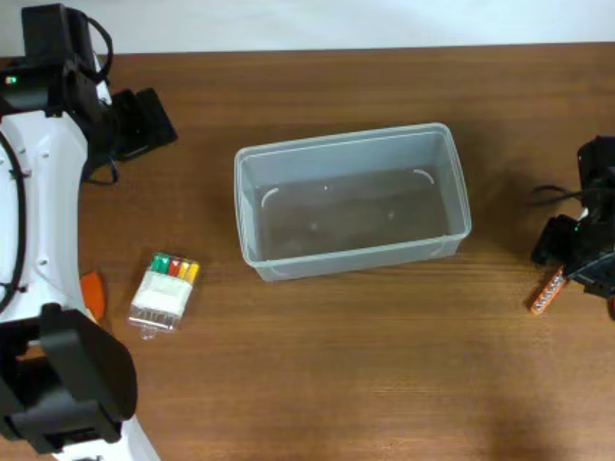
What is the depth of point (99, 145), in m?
0.68
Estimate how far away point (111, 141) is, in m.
0.69
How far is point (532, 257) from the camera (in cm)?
85.7
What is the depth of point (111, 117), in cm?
67.3
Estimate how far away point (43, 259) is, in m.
0.48
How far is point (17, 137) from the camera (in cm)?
52.0
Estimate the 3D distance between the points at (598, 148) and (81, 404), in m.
0.60
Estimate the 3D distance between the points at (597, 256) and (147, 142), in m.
0.54
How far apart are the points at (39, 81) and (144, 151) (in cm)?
20.3
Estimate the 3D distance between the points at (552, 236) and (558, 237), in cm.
0.7
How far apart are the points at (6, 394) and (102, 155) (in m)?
0.31
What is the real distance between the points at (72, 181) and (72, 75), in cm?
9.4
